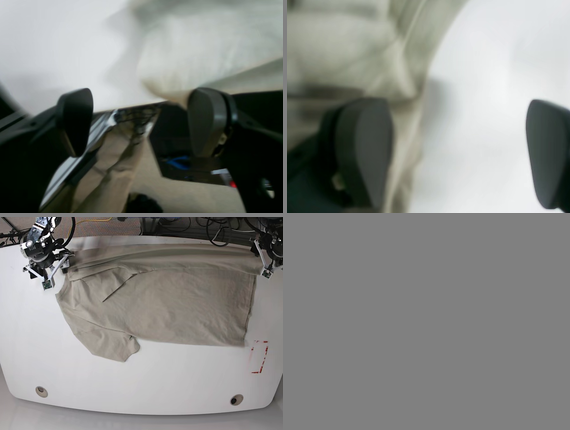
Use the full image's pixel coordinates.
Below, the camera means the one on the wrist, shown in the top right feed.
Could you check which is nearer to the camera, the surface at (363,28) or the surface at (324,208)?
Answer: The surface at (324,208) is nearer the lens.
What's the camera's distance to the surface at (486,13)?
Answer: Somewhere near 165 millimetres.
Please give distance of the surface at (331,187) from the surface at (486,13).
Answer: The distance is about 135 millimetres.
Depth to the surface at (334,201), please.
Answer: Looks like 85 millimetres.
